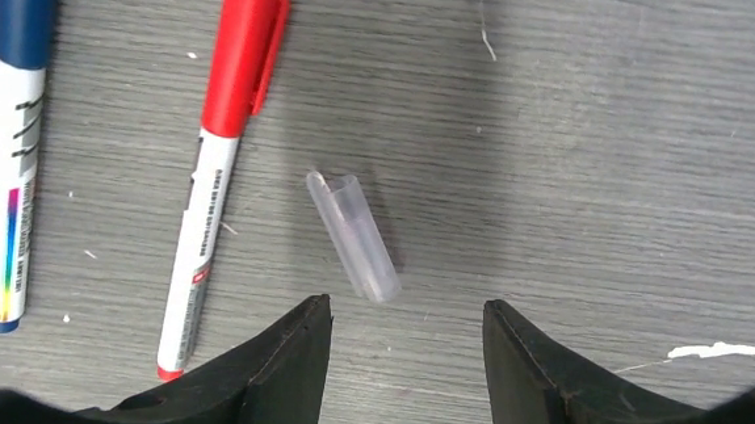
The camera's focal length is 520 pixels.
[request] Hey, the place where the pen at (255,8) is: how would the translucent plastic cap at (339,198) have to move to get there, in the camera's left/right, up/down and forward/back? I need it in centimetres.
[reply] left by 1.6; up by 4.2; back by 3.0
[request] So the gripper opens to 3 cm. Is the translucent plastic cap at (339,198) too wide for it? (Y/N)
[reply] N
